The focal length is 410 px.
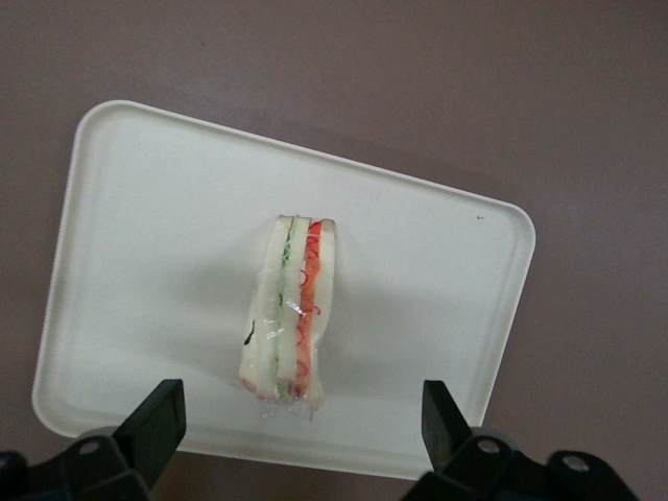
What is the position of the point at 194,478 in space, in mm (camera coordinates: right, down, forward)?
(-123, 193, 349)

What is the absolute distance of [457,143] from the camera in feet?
1.121

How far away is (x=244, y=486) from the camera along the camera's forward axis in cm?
35.7

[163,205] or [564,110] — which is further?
[564,110]

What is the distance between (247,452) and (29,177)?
27.8 cm

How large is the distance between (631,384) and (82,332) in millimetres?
507

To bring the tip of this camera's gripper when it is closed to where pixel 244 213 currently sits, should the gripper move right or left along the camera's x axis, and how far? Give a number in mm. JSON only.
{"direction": "left", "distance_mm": 61}

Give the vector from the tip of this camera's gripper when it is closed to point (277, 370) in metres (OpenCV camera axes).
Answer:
(-0.024, 0.017, 0.081)

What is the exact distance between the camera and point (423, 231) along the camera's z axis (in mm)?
346

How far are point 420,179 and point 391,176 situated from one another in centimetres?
2.3

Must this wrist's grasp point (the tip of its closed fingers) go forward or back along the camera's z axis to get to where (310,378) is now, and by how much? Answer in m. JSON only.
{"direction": "forward", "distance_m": 0.081}

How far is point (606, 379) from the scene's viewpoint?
0.398m

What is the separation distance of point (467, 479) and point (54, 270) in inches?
12.87

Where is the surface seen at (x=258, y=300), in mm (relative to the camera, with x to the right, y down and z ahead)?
(-54, 30, 278)

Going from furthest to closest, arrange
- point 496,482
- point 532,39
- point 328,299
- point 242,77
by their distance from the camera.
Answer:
point 532,39
point 242,77
point 328,299
point 496,482

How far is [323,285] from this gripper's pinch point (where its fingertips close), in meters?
0.127

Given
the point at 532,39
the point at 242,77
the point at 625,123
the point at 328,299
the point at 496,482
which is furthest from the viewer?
the point at 625,123

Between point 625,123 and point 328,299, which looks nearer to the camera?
point 328,299

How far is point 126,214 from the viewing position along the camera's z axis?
30.9cm

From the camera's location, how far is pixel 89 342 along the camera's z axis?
31.8 cm

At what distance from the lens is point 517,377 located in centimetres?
38.2

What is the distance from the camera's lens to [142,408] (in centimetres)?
12.4

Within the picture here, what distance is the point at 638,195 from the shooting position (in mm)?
374

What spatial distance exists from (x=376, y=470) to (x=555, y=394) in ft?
0.619

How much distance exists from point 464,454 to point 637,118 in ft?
1.296

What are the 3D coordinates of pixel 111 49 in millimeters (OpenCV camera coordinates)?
(-165, -151, 293)

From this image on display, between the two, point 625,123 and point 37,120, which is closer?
point 37,120
